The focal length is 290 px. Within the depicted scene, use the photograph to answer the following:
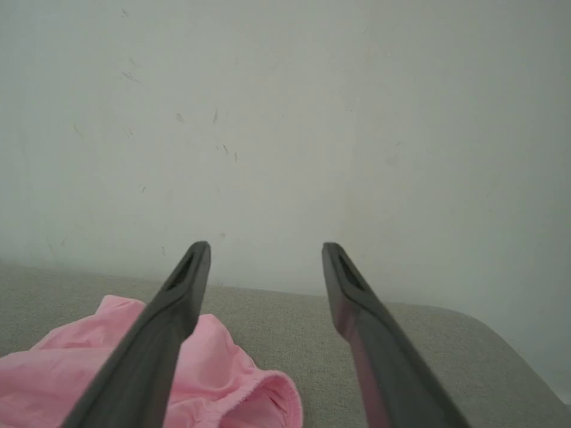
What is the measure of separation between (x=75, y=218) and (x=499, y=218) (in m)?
0.796

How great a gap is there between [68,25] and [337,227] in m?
0.572

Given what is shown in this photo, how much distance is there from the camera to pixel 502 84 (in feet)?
1.441

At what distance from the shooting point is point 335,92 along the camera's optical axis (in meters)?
0.459

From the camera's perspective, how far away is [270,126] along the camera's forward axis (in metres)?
0.484

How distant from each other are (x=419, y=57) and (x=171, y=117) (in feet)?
1.317

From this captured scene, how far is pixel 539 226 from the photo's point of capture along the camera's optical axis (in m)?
0.509

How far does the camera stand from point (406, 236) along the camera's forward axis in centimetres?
53.4

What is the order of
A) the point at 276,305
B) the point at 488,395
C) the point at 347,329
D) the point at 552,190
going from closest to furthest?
the point at 347,329 < the point at 488,395 < the point at 276,305 < the point at 552,190

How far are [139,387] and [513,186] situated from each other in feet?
1.945

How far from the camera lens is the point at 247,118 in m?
0.482

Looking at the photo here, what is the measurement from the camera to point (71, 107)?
1.618 ft

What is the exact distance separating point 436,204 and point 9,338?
0.619 m

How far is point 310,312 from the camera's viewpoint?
16.15 inches

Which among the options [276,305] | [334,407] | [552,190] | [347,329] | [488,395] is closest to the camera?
[347,329]

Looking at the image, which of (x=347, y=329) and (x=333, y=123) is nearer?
(x=347, y=329)

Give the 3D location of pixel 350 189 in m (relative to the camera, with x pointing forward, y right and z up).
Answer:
(0.510, 0.110, 0.042)

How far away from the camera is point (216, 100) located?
0.475 m

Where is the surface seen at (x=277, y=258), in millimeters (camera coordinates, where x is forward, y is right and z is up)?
(568, -18, -87)

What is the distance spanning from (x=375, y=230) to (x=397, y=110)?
20.5cm

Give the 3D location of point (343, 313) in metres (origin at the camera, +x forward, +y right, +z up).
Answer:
(0.087, 0.017, -0.029)

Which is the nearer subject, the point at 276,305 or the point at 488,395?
the point at 488,395
